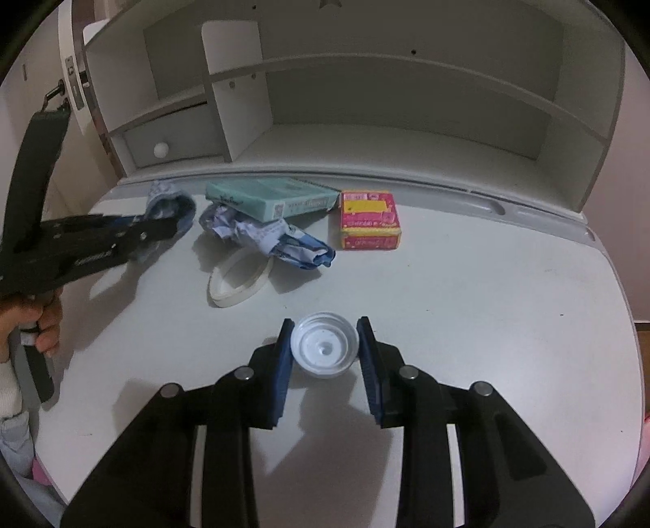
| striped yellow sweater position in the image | Striped yellow sweater not visible. |
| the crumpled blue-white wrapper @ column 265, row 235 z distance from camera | 0.140 meters. |
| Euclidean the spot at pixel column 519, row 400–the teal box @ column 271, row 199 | 0.200 meters. |
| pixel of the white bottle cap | column 325, row 348 |
